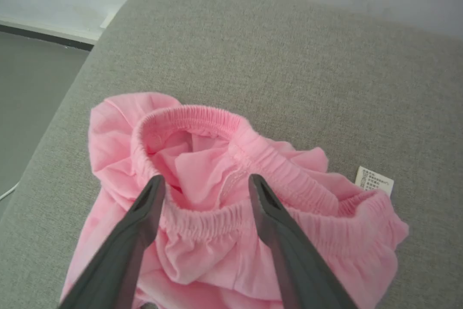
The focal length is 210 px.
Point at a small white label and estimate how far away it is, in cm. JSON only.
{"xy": [370, 180], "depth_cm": 16.6}
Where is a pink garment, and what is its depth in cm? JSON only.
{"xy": [194, 143], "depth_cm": 16.4}
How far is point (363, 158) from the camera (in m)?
0.17
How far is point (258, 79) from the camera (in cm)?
21.0
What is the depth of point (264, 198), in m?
0.09
